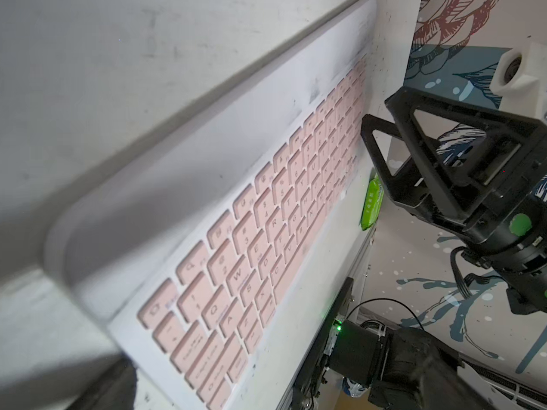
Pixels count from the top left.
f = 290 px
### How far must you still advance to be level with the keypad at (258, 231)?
6.3 cm

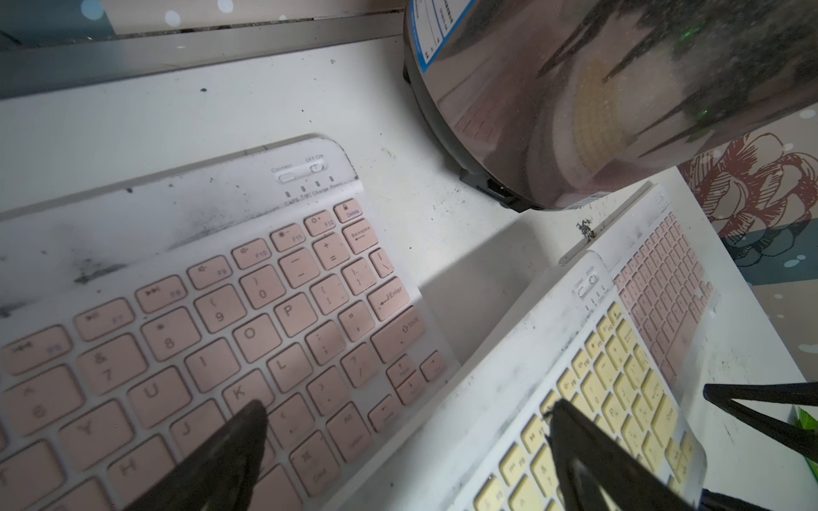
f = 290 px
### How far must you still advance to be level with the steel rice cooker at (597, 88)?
7.3 cm

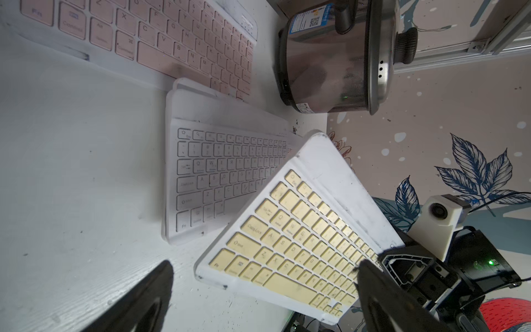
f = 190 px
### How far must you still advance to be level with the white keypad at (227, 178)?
15.3 cm

